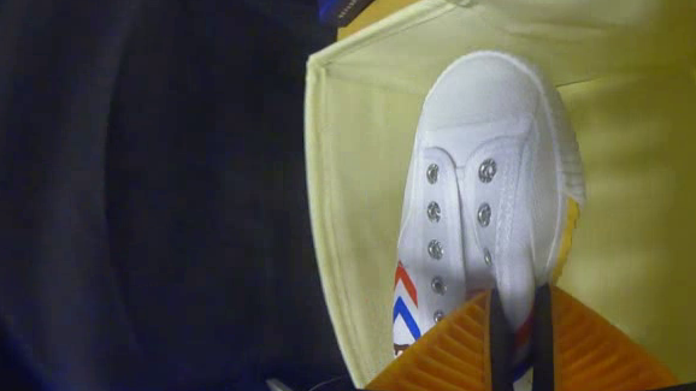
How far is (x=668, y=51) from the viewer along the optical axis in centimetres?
15.1

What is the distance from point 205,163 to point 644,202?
77.0 centimetres

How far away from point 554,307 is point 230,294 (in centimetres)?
78.2

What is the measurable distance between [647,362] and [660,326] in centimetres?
21.0

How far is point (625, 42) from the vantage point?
0.494 ft

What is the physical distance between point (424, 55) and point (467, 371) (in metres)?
0.172

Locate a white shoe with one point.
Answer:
(483, 183)

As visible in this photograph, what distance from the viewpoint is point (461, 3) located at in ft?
0.451

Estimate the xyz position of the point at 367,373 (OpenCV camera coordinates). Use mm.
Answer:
(0, 122, 219)

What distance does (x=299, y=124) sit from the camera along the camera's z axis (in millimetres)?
895

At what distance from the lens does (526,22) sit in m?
0.147

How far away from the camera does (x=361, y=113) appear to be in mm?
228

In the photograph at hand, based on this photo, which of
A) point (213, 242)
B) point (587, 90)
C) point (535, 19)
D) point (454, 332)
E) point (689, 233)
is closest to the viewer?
point (454, 332)

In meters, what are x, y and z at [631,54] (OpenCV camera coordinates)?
(0.155, -0.092, 0.167)

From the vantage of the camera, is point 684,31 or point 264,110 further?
point 264,110

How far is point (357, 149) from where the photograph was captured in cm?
22.7

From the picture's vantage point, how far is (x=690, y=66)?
0.548ft

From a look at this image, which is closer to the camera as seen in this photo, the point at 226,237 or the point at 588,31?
the point at 588,31
